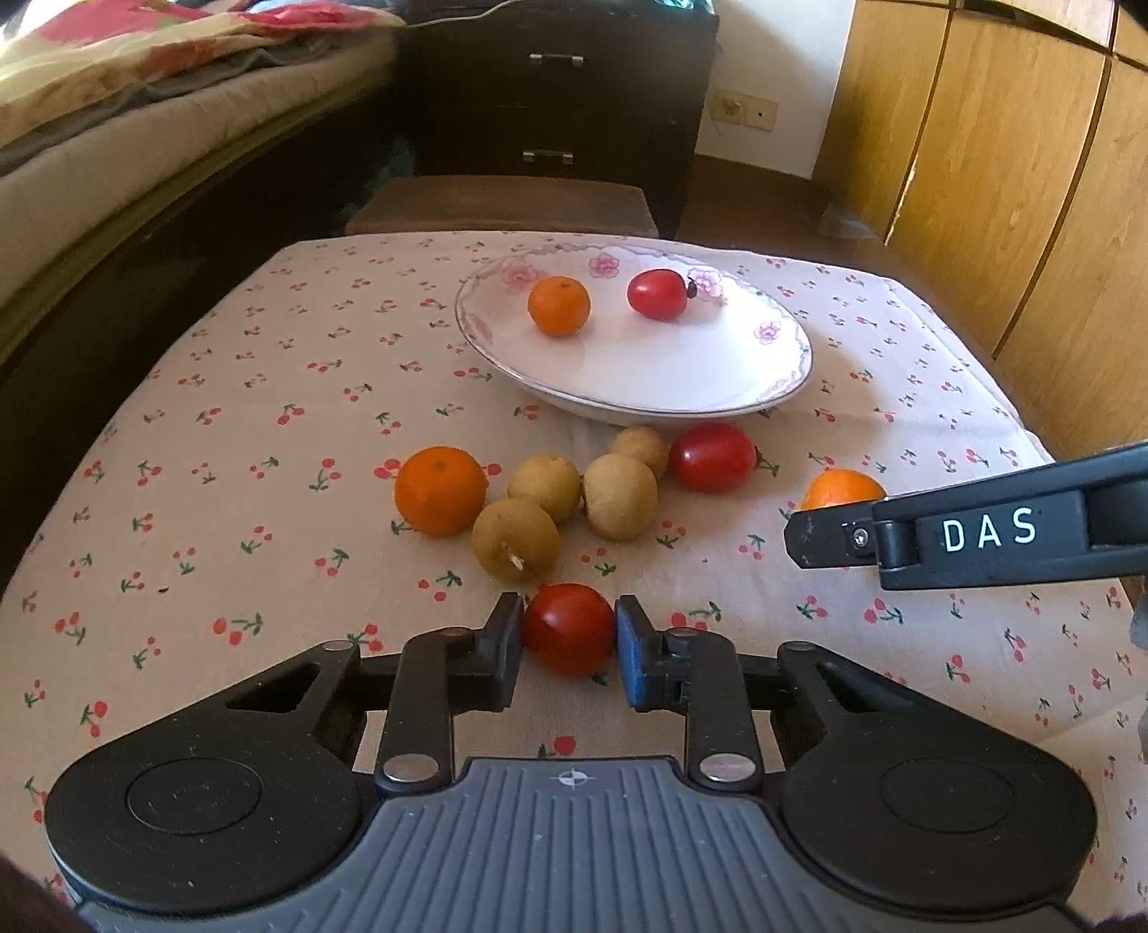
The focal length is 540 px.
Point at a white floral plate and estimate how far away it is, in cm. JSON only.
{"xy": [735, 354], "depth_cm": 28.8}
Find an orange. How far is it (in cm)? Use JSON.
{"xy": [440, 487], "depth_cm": 18.3}
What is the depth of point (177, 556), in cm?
16.7
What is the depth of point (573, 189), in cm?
49.1
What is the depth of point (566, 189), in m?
0.49
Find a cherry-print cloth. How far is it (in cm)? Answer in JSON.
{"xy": [229, 530], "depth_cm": 18.0}
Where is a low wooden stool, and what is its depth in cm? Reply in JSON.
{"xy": [424, 202], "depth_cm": 44.5}
